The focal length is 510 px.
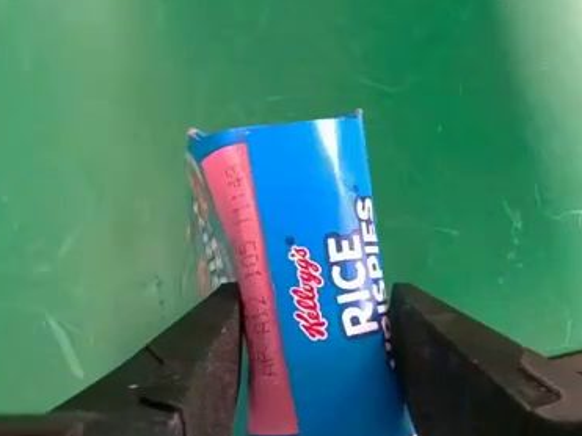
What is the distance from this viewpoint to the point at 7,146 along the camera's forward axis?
226 millimetres

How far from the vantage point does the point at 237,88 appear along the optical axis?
0.804 feet

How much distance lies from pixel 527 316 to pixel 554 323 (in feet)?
0.045

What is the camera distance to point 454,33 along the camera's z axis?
0.266 m

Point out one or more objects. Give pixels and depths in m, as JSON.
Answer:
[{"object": "upright blue cereal box", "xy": [300, 306], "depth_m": 0.098}]

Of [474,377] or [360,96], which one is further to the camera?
[360,96]

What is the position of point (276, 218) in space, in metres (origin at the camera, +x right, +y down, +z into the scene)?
(-0.003, 0.000, 0.101)

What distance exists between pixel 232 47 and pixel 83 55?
0.070m

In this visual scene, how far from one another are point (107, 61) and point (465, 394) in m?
0.222

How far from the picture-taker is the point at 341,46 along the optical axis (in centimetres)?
25.6

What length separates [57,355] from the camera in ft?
0.698

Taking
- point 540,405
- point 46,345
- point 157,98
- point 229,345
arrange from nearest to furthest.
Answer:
point 540,405 → point 229,345 → point 46,345 → point 157,98

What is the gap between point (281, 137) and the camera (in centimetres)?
10.3

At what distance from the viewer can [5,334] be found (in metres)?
0.212

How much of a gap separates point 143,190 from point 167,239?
2.5cm

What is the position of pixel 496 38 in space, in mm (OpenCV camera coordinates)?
(107, -94, 269)

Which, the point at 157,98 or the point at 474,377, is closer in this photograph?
the point at 474,377

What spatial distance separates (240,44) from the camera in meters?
0.250
